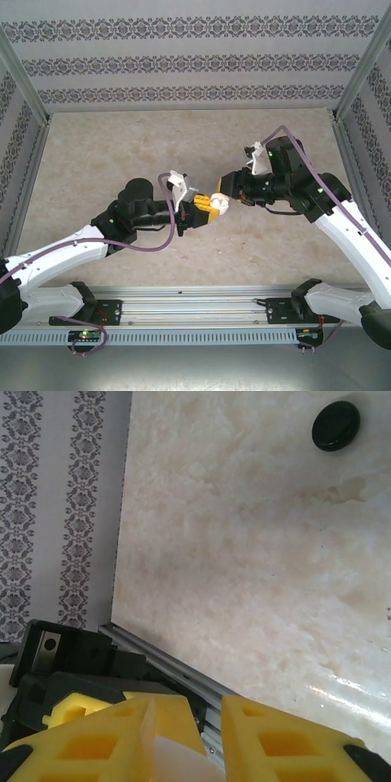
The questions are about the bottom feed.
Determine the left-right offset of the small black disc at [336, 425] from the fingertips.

Close to 0.156 metres to the right.

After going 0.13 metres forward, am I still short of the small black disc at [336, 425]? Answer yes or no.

Yes.

